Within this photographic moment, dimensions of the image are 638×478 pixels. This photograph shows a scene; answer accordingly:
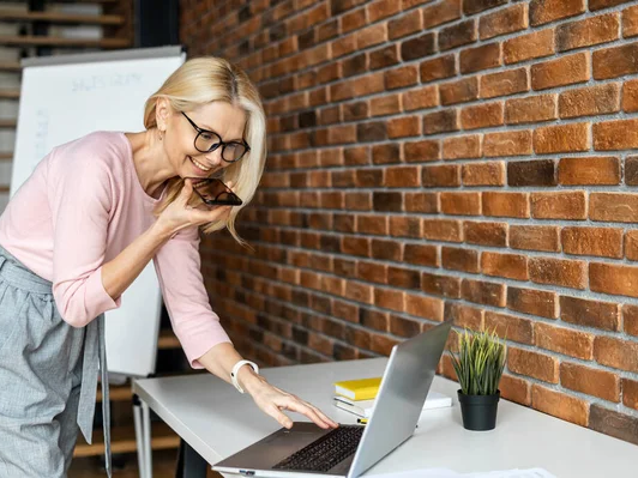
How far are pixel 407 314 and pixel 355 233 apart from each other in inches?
16.2

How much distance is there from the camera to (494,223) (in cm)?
199

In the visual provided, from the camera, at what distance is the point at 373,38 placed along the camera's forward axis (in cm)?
252

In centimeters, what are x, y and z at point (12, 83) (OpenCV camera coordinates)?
(-245, -125, 652)

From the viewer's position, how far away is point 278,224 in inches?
133

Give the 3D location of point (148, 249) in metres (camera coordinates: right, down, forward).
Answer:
(-0.33, 0.02, 1.59)

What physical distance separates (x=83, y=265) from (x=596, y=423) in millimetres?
1092

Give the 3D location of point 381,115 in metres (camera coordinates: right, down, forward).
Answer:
(0.19, -0.38, 2.50)

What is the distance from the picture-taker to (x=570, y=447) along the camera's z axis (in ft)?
5.09

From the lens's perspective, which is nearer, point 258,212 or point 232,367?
point 232,367

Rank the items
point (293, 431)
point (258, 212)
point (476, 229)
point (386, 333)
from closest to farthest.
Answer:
point (293, 431)
point (476, 229)
point (386, 333)
point (258, 212)

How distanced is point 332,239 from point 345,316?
28 centimetres

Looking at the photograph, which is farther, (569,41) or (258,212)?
(258,212)

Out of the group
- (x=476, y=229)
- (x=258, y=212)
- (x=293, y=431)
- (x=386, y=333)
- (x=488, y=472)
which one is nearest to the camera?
(x=488, y=472)

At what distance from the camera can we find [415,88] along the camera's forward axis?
231 cm

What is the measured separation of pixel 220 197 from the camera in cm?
161

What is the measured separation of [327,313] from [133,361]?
95cm

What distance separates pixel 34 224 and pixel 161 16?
11.1 feet

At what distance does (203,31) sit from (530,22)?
9.64 ft

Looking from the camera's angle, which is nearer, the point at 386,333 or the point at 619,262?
the point at 619,262

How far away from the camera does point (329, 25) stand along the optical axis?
2.83 meters

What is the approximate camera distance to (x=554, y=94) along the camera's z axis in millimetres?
1766

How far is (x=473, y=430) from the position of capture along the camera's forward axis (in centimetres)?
167
